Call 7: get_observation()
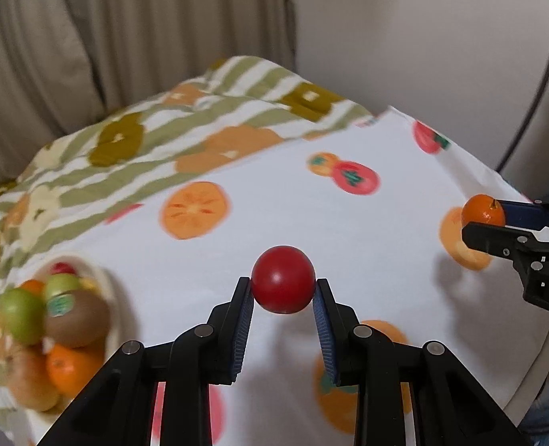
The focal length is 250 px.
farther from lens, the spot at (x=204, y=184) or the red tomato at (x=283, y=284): spot at (x=204, y=184)
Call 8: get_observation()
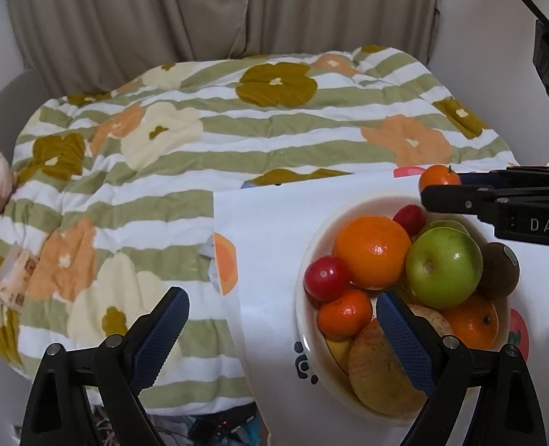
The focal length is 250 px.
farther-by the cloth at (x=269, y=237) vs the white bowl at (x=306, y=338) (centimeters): 8.2
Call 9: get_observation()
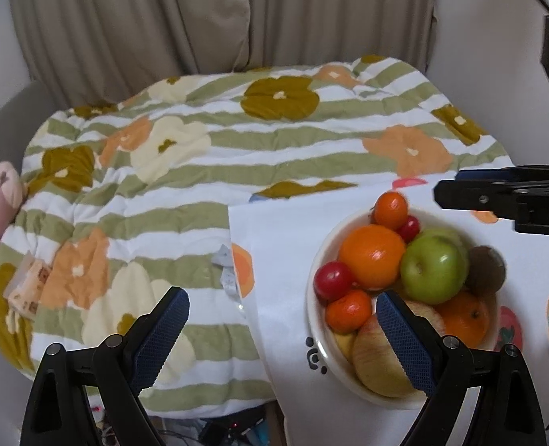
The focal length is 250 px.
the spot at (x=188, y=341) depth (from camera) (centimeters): 38.5
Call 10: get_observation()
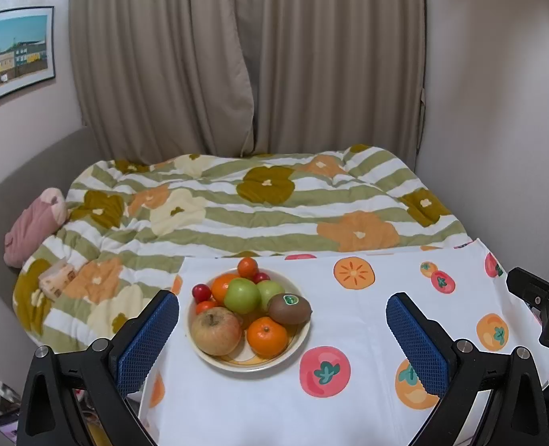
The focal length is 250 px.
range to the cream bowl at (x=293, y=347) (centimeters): 30.4
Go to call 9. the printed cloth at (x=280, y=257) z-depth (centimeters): 24.5
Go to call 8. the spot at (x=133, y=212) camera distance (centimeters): 49.3
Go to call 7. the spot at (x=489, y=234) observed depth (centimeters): 10.9
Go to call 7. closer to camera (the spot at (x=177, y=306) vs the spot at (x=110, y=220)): spot at (x=177, y=306)
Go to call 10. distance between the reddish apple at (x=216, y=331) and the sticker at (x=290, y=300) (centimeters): 11.0
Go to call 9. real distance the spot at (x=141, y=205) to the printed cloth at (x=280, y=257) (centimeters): 47.1
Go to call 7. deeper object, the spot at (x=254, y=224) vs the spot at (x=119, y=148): spot at (x=119, y=148)
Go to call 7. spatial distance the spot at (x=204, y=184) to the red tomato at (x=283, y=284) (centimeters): 22.4
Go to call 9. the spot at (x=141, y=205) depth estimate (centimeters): 55.8
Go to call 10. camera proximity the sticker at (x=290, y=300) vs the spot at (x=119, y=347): spot at (x=119, y=347)
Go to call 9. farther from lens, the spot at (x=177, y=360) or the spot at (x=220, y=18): spot at (x=220, y=18)
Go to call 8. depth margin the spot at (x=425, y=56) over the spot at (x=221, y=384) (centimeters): 55.8
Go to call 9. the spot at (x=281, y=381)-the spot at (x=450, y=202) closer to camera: spot at (x=450, y=202)
